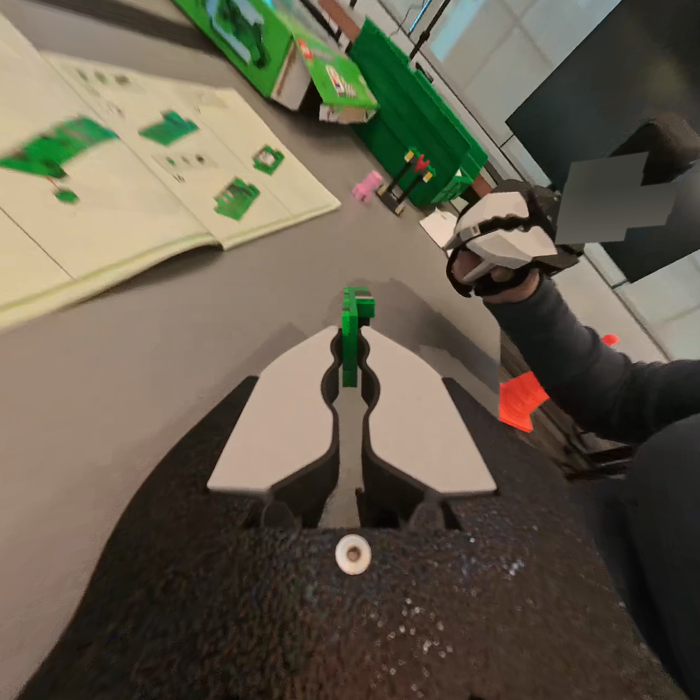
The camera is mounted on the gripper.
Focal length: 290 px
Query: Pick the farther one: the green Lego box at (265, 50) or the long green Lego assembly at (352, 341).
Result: green Lego box
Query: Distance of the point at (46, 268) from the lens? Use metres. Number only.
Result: 0.140
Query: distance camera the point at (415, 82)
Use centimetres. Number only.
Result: 48.3
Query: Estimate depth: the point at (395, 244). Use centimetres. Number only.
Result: 42.6
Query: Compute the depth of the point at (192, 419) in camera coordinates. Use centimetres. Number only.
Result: 15.1
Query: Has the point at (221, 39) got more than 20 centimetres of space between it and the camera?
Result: yes
